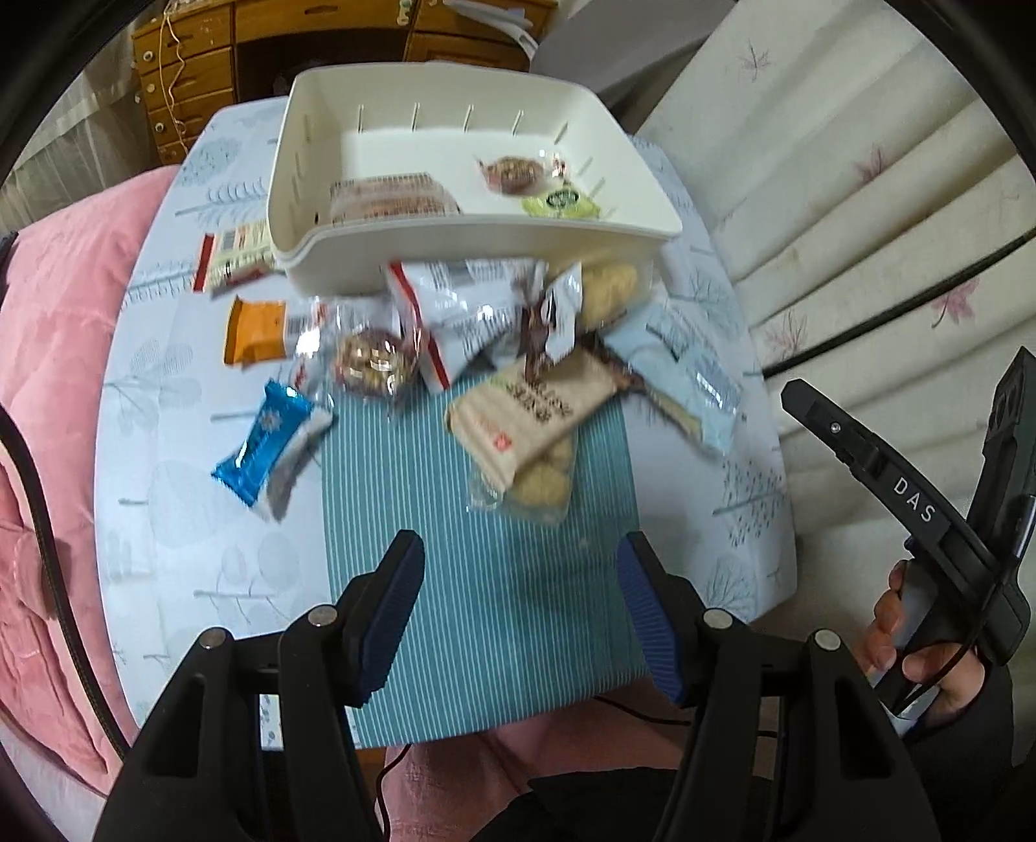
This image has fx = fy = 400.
Edge to edge, the tan packet located at <505, 422> spans 59mm.
The distance from the camera to the tan packet located at <505, 422> is 239mm.
